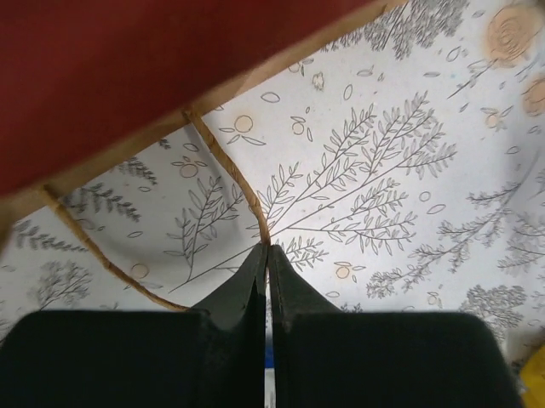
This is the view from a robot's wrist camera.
please estimate depth for point (40, 167)
A rough figure will do.
=> 14 cm
please estimate depth for point (182, 123)
A rough figure will do.
=> 15 cm
please estimate depth for point (490, 116)
A rough figure will do.
=> 18 cm
please estimate depth for point (147, 155)
A rough figure will do.
=> 15 cm
please estimate depth for point (31, 82)
A rough figure will do.
=> 13 cm
